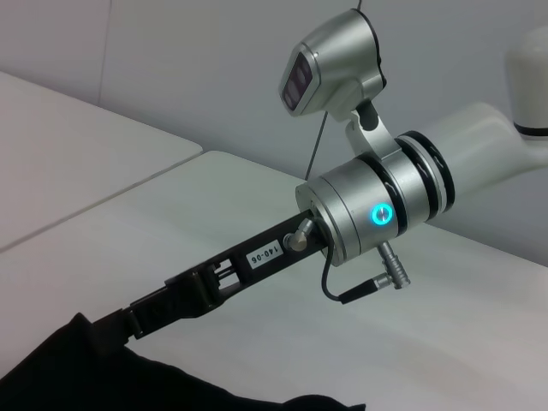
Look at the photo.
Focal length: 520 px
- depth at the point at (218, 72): 80.6 centimetres
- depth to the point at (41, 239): 47.4 centimetres
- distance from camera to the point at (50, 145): 67.1 centimetres
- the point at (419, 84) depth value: 73.7 centimetres
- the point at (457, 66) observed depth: 71.6 centimetres
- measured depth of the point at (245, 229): 59.9 centimetres
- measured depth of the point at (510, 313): 57.6 centimetres
